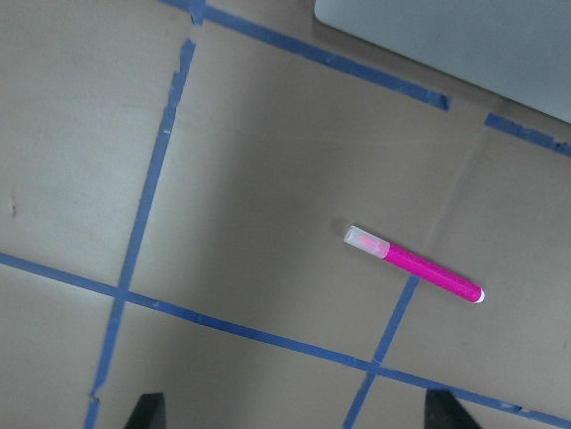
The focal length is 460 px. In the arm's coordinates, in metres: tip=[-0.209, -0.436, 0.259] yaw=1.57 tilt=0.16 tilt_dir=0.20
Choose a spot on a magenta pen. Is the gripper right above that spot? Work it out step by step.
Magenta pen: pixel (356, 237)
Going straight down, the gripper lands at: (260, 226)
Gap right in the image ≈ 0.087 m
Gap up in the image ≈ -0.011 m
Image right, in the arm's axes = (cos(yaw), sin(yaw)) = (cos(1.57), sin(1.57)) = (0.001, 1.000)
Image up, in the arm's axes = (-sin(yaw), cos(yaw)) = (-1.000, 0.001)
Move = gap right × image right + gap up × image up = 0.087 × (0.001, 1.000) + (-0.011) × (-1.000, 0.001) = (0.011, 0.087) m
Target = tip + move = (-0.209, -0.436) + (0.011, 0.087) = (-0.198, -0.349) m
Length of the move = √(0.011² + 0.087²) = 0.088 m
Lined up (within 0.02 m)? 0.088 ≥ 0.02, so no
